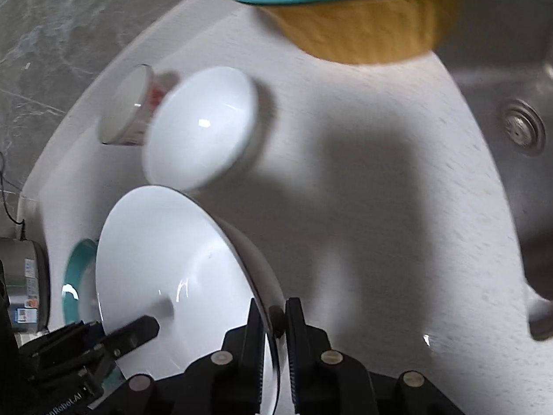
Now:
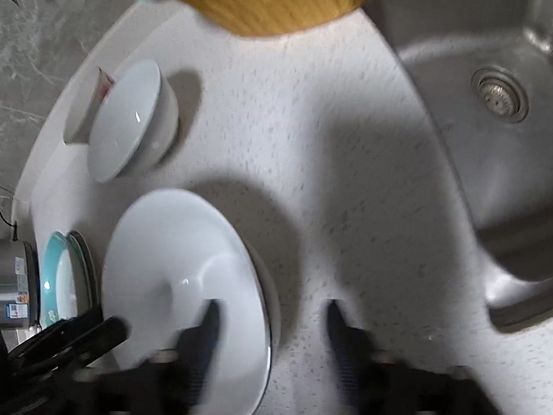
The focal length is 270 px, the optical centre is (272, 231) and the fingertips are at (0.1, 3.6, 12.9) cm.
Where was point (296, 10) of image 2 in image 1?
[388, 46]
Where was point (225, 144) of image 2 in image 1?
[312, 168]
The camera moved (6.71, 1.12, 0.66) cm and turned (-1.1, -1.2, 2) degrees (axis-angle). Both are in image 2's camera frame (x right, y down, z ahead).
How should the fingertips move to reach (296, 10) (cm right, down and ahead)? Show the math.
Match in image 1: (388, 46)
Lens distortion: too large to triangulate
Depth: about 14.1 cm
Right of the camera: about 1.7 cm
Down from the camera: about -15.5 cm
Offset = (right, down, depth) - fingertips = (1.7, -15.5, 14.1) - (0.1, 3.6, 12.9) = (1.6, -19.1, 1.2) cm
If I closed now, would that point be between the fingertips? no
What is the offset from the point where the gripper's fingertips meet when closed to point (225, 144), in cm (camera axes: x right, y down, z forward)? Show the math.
Match in image 1: (312, 168)
Lens distortion: small
Corrected for the turn = (312, 168) rotated by (1.1, 1.2, -2) degrees = (316, 161)
Shift in x = 316 - 225 = 91 px
Pixels from centre = 316 - 272 = 44 px
Depth = (focal length * move right - pixels from centre * move ahead) / shift = (270 * 6.71 - 44 * 0.66) / 91 = (1811.7 - 29.04) / 91 = 1782.66 / 91 = 19.6 cm
Right of the camera: about -3.6 cm
Down from the camera: about -6.6 cm
Offset = (right, down, depth) - fingertips = (-3.6, -6.6, 19.6) - (0.1, 3.6, 12.9) = (-3.7, -10.2, 6.7) cm
If I closed now, would that point be between the fingertips? no
